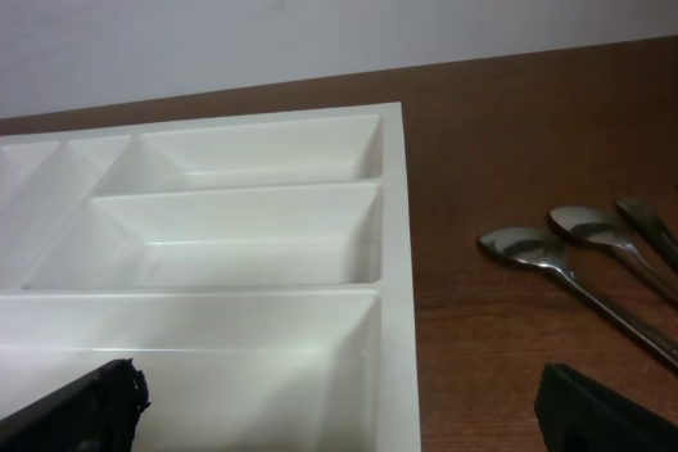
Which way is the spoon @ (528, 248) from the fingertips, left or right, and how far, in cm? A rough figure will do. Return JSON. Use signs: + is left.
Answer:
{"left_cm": -14}
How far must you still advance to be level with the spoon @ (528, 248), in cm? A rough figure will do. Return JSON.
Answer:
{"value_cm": 20}
